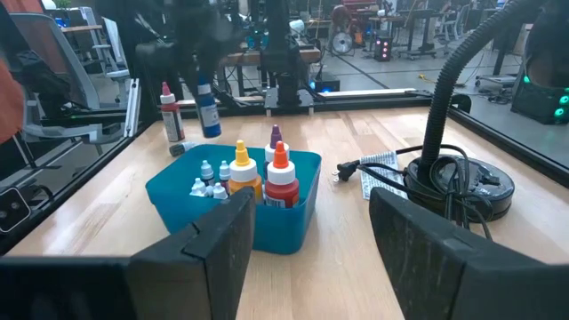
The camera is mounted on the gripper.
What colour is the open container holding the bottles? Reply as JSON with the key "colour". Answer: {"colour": "teal"}
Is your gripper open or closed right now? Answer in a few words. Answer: It is open.
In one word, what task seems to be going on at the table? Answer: Sorting
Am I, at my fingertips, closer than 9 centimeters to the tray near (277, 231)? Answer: No.
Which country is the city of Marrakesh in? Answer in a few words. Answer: It's in Morocco.
